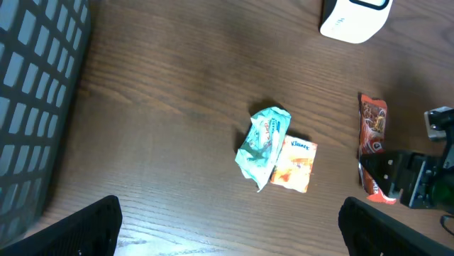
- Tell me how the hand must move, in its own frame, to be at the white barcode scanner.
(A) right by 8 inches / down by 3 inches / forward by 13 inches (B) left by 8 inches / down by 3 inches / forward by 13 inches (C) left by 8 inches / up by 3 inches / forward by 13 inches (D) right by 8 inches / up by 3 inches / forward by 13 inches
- D
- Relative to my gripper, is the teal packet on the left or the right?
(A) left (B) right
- B
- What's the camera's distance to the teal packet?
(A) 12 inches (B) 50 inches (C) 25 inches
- A
